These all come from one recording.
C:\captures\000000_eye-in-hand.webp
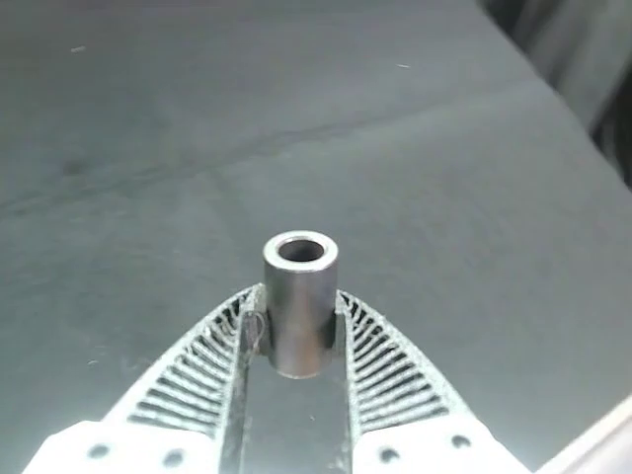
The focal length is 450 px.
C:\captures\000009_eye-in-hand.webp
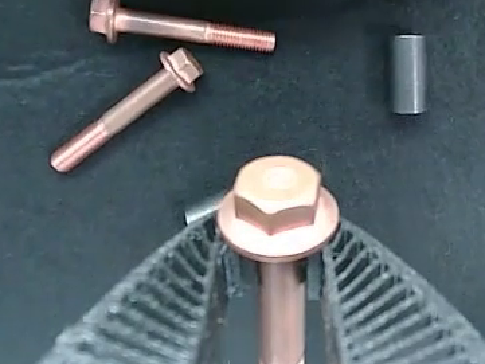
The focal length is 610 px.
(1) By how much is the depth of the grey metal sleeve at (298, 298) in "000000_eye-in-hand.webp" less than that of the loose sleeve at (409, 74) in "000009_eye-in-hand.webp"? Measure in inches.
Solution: 5.6 in
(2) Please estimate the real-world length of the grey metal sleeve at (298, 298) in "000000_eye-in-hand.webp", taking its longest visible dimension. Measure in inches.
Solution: approx. 1.7 in
